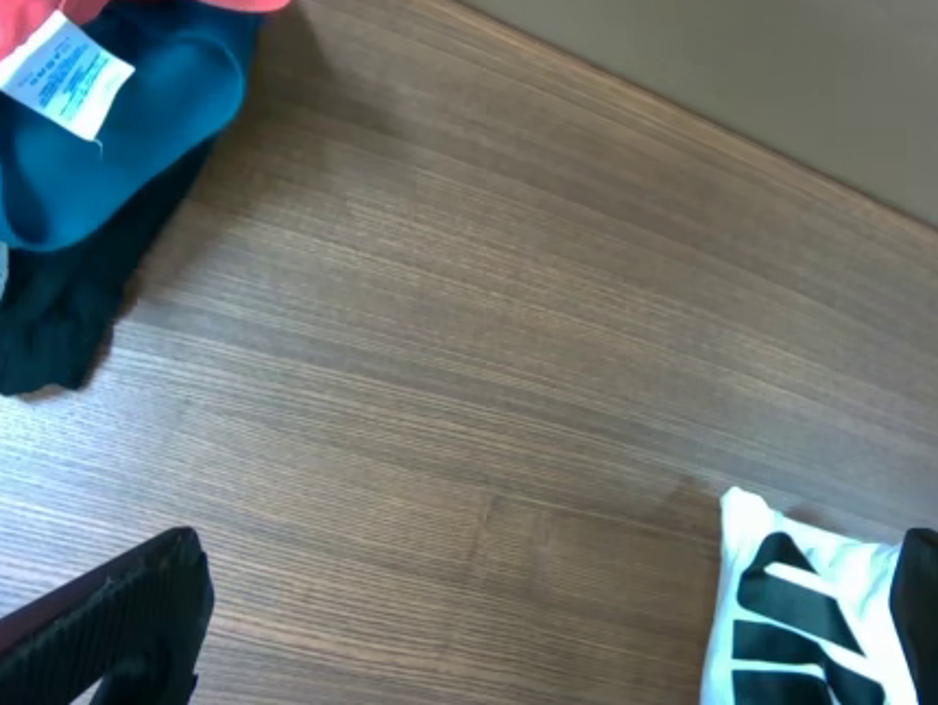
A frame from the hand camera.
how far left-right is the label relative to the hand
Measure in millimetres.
Left 181 mm.
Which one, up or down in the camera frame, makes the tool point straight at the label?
Up.
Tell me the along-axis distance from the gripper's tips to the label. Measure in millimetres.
Around 198 mm.
